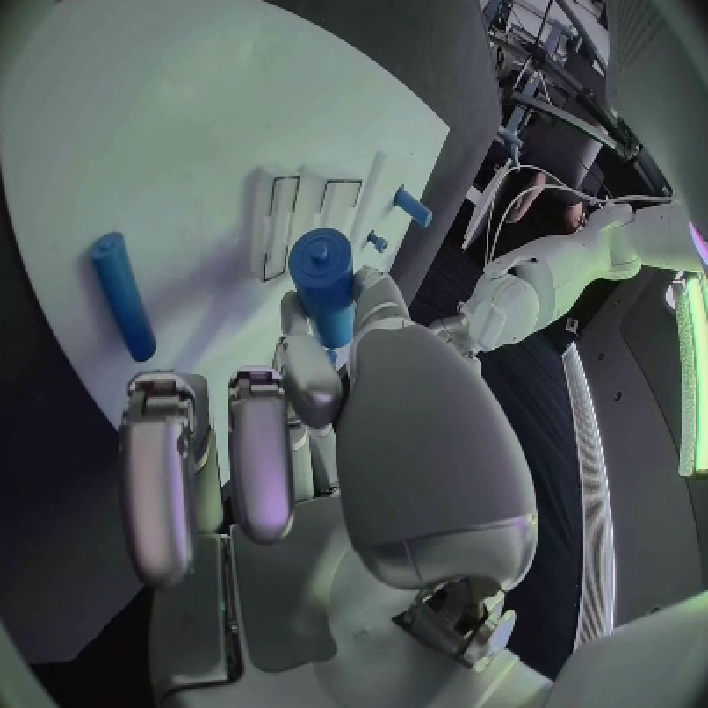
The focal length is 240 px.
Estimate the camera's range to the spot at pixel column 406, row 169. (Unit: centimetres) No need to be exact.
23
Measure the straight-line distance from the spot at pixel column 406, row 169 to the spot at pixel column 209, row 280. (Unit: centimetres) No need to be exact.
22
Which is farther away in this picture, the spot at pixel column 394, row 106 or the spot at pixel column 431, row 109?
spot at pixel column 431, row 109
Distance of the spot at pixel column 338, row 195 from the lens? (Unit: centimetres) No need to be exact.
14
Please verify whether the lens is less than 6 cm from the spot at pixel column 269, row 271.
No.
